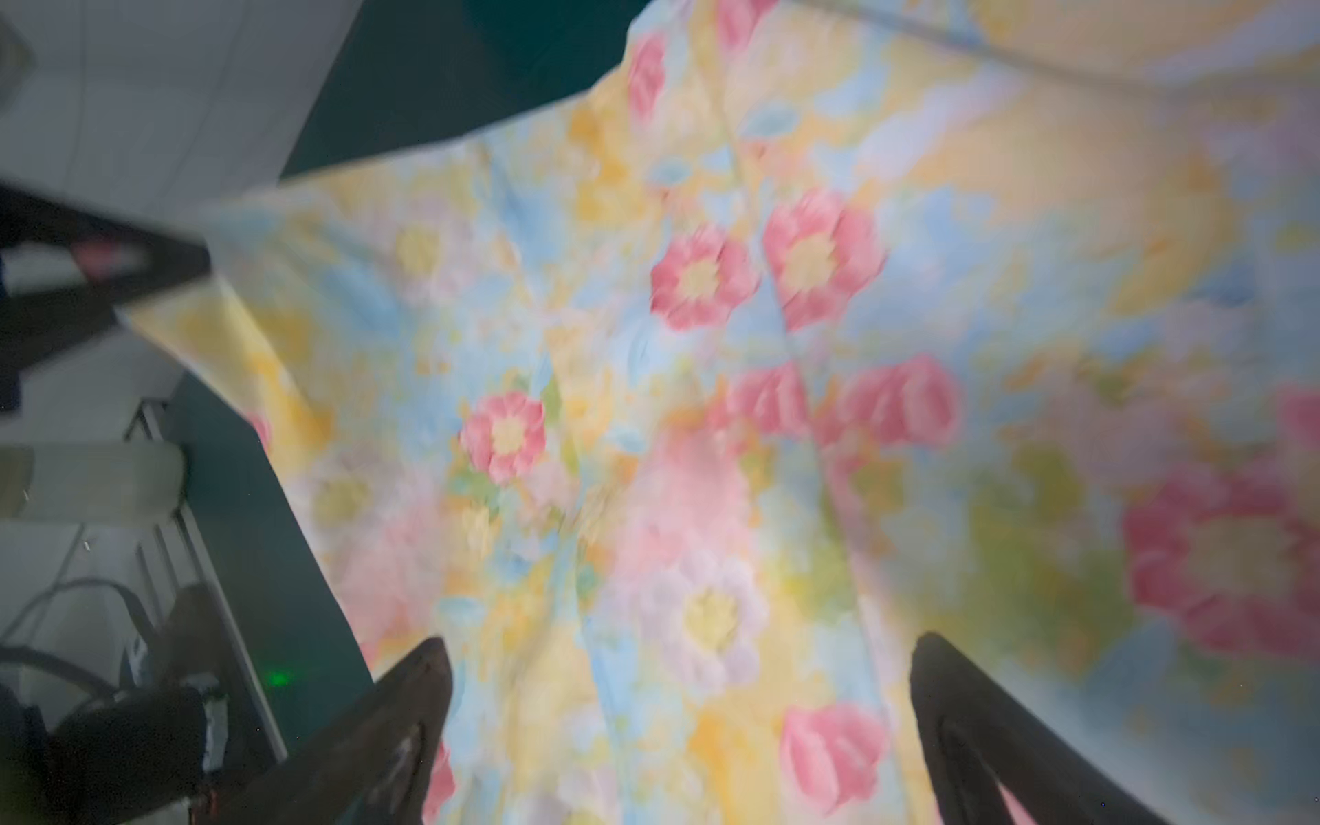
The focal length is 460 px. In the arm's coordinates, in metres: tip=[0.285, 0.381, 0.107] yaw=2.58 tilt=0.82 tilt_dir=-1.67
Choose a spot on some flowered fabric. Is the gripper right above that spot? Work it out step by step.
Flowered fabric: at (818, 350)
Going straight down, the gripper lands at: (770, 605)
Gap right in the picture ≈ 0.026 m
Gap up in the picture ≈ 0.081 m
Picture right, in the arm's axes = (cos(yaw), sin(yaw)) = (cos(2.58), sin(2.58)) = (-0.846, 0.533)
Picture up, in the arm's axes = (-sin(yaw), cos(yaw)) = (-0.533, -0.846)
Move = gap right × picture right + gap up × picture up = 0.026 × (-0.846, 0.533) + 0.081 × (-0.533, -0.846) = (-0.065, -0.055) m
Target = tip + move = (0.285, 0.381) + (-0.065, -0.055) = (0.220, 0.326) m
Distance to move = √((-0.065)² + (-0.055)²) = 0.085 m
Lined up (within 0.02 m)? 0.085 ≥ 0.02, so no
